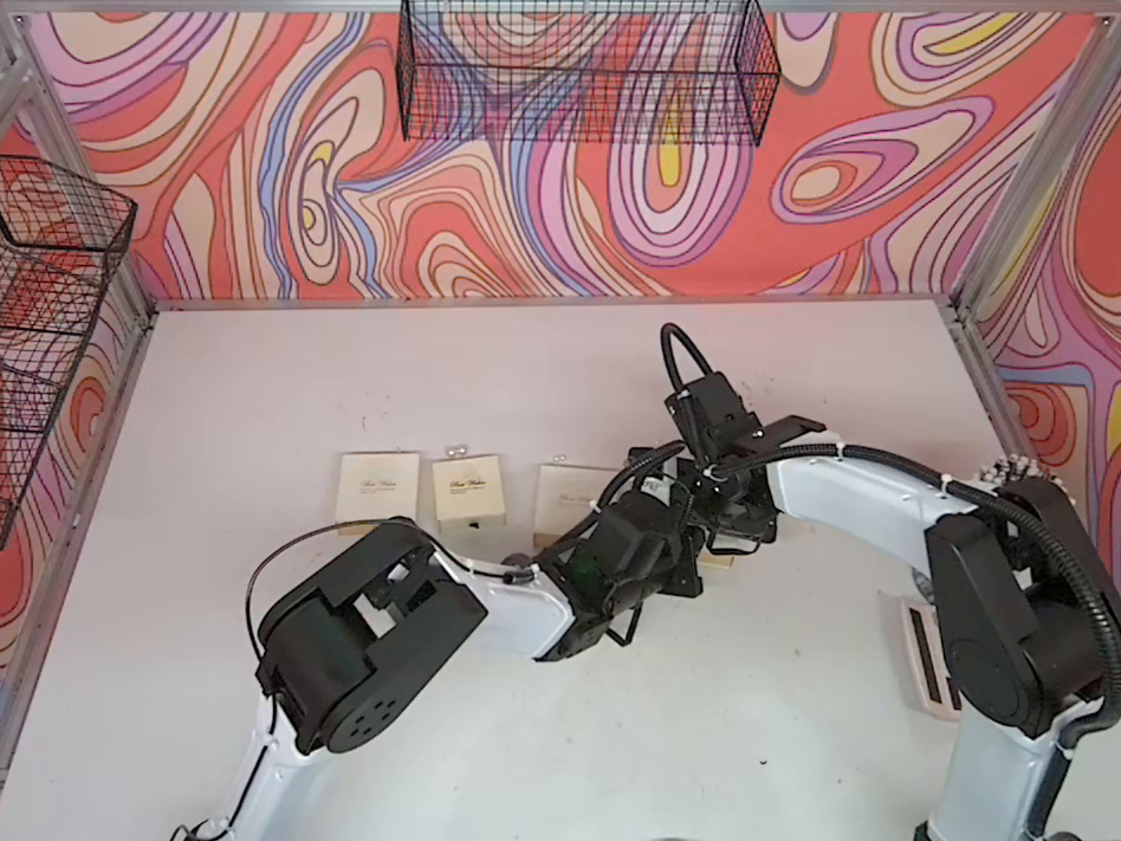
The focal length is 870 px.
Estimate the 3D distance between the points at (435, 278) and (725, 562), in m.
0.565
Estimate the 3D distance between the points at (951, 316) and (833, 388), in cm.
25.8
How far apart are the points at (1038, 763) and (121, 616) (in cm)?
84.3
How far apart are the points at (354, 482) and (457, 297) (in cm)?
37.2
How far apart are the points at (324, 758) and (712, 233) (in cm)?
87.4
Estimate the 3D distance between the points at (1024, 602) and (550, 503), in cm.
54.1
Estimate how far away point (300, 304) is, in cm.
125.7
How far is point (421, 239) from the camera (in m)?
1.183
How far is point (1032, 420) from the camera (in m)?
1.131
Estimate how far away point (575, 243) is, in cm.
119.2
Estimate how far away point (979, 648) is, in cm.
51.8
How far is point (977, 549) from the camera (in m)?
0.511
